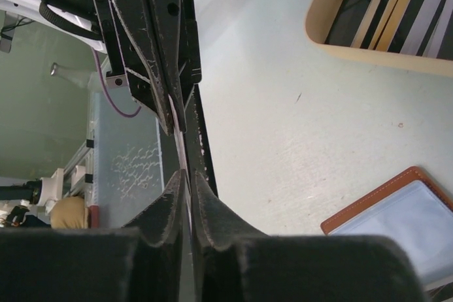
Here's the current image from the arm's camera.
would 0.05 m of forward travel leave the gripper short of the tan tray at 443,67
Yes
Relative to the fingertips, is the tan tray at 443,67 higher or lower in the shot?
Higher
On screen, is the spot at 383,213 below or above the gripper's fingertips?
Below
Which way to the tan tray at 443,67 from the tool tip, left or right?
Right
